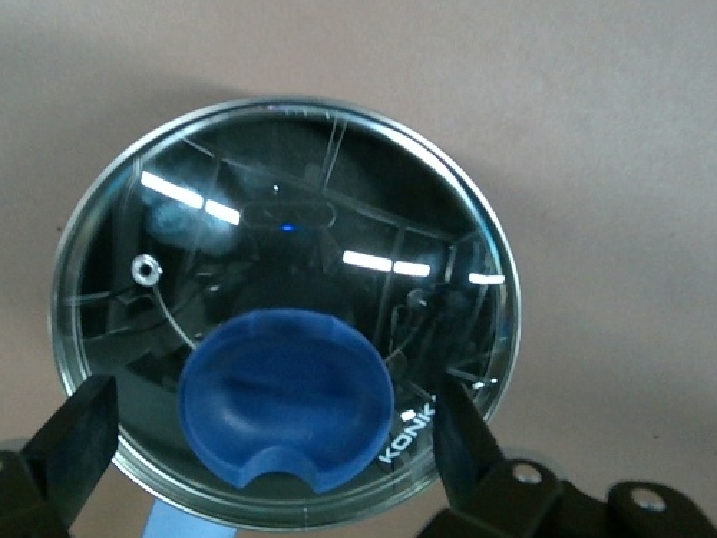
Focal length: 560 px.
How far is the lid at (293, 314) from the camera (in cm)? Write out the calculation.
Actual size ~ 16.8 cm
Endpoints: (52, 314), (518, 314)
Size in pixels = 518 - 52 = 466 px
Depth = focal length * actual size / size in pixels = 560 * 16.8 / 466 = 20.2 cm
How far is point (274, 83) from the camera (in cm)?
26.6
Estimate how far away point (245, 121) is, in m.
0.19
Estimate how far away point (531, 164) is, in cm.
27.5
